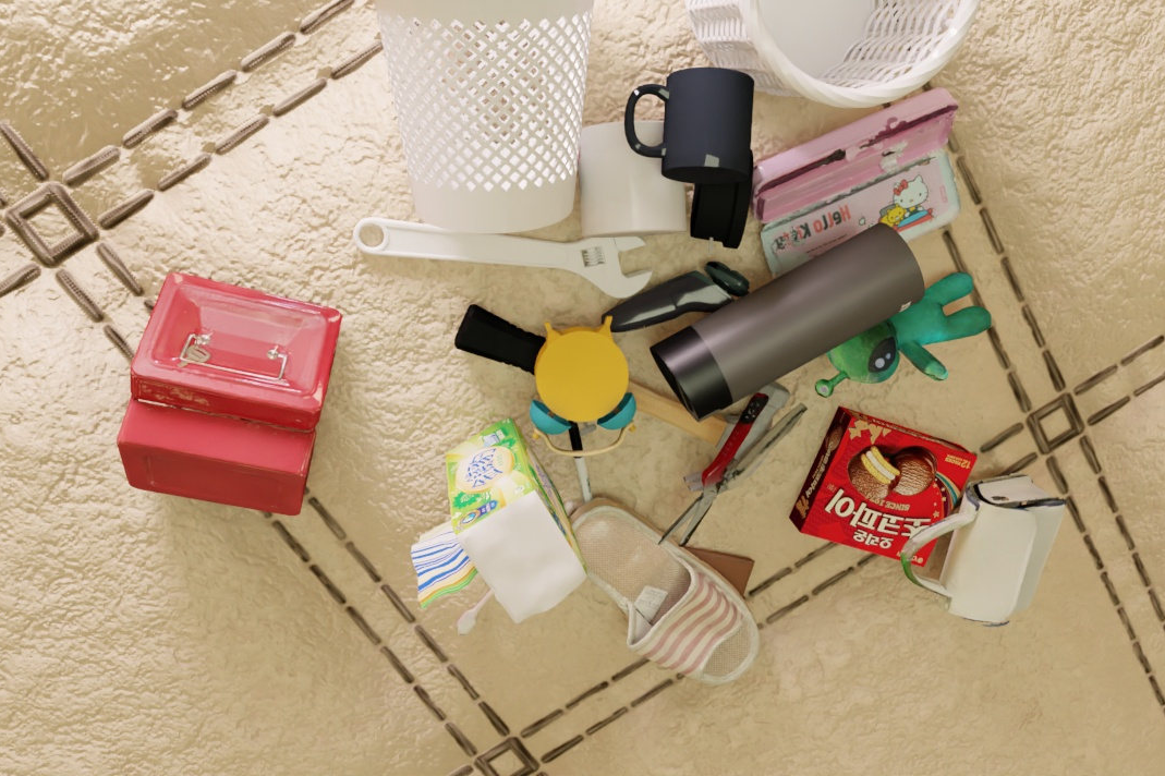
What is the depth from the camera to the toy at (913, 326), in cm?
98.2
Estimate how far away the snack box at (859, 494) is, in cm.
105.2
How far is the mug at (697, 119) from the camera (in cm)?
80.2
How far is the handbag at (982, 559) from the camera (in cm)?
104.9
